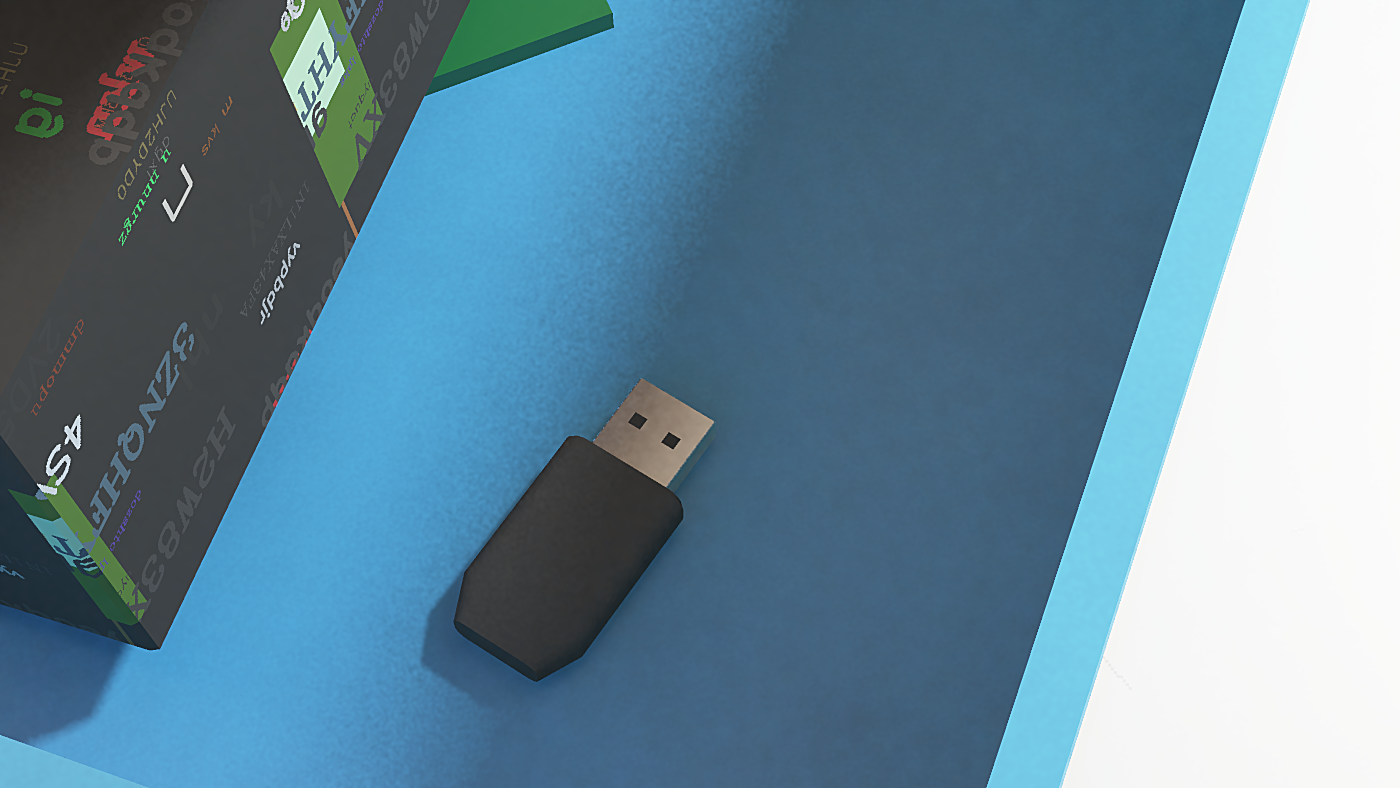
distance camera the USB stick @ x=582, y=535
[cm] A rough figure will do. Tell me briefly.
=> Roughly 35 cm from the viewpoint.
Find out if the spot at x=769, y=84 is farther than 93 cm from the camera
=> no
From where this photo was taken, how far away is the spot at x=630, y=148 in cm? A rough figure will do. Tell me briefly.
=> Around 38 cm.
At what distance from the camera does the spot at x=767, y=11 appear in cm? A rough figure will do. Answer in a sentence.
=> Its depth is about 39 cm.
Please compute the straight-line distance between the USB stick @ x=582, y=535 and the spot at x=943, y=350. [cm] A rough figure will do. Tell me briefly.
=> About 6 cm.
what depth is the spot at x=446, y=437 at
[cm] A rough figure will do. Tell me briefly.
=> Roughly 36 cm.
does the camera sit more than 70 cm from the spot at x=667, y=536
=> no
